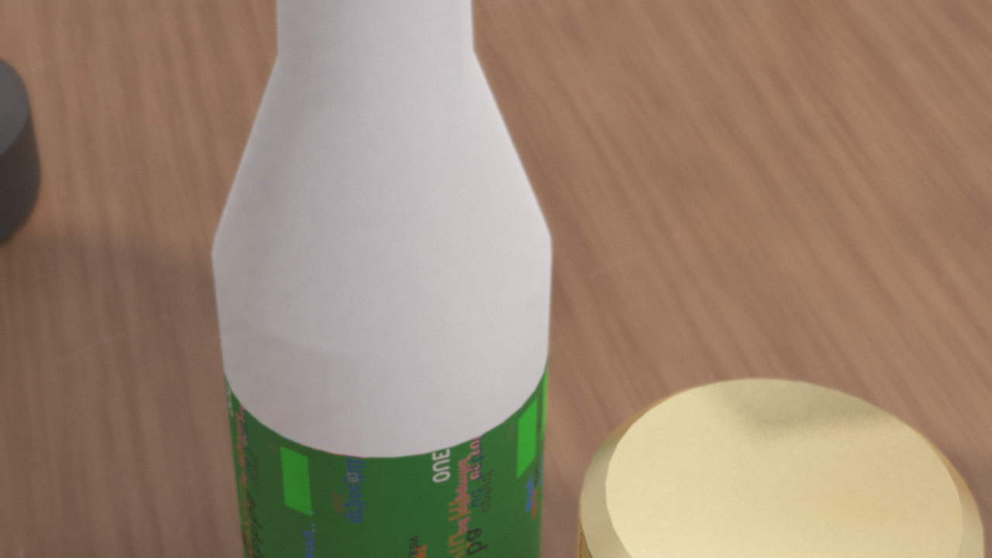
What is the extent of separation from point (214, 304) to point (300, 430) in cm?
21.9

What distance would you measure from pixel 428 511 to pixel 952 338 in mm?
243

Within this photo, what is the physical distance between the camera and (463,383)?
0.311 meters

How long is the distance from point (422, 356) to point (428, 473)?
2.7 cm

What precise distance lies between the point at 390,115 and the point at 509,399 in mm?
60

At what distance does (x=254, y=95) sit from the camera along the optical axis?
616 mm

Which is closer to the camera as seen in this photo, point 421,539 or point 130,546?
point 421,539

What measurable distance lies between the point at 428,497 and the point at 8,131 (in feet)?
0.870

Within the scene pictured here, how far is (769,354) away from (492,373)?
0.215m

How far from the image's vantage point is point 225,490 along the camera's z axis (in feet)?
1.543

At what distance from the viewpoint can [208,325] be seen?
52.2cm

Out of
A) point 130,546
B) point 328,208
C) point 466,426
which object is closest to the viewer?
point 328,208

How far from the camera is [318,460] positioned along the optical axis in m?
0.319

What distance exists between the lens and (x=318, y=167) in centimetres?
29.3

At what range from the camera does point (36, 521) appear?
46.1 centimetres

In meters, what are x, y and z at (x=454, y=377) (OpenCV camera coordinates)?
(-0.007, 0.016, 0.309)

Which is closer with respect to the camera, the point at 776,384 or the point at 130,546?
the point at 776,384

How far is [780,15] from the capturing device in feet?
2.172

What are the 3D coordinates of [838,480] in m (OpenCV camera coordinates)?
(0.057, 0.033, 0.303)

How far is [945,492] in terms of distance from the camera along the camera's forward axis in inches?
11.85

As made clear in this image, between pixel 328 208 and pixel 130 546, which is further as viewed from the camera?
pixel 130 546

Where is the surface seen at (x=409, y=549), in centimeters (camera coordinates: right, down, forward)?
(-1.6, 4.9, 33.1)

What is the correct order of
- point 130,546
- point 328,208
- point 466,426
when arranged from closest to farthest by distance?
point 328,208 → point 466,426 → point 130,546
